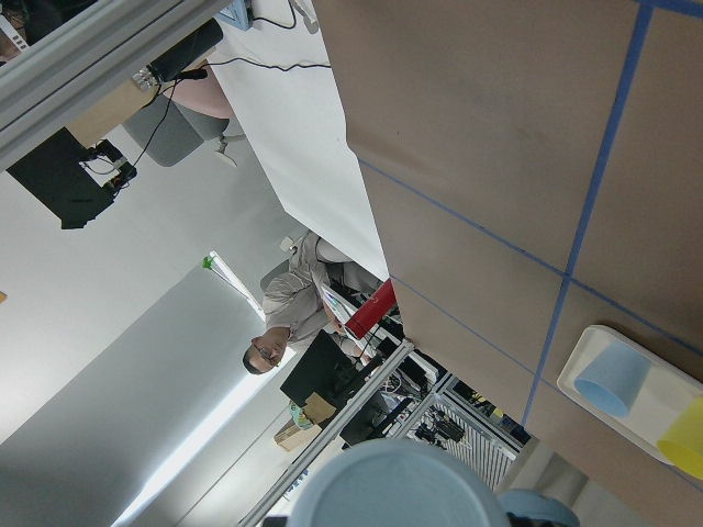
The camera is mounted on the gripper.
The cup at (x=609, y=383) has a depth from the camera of 26.0 in.
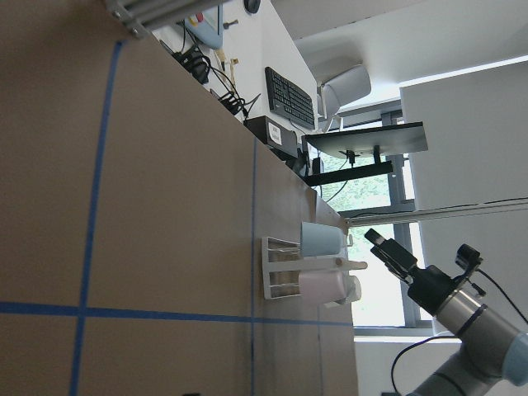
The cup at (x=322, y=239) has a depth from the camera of 31.3 in.
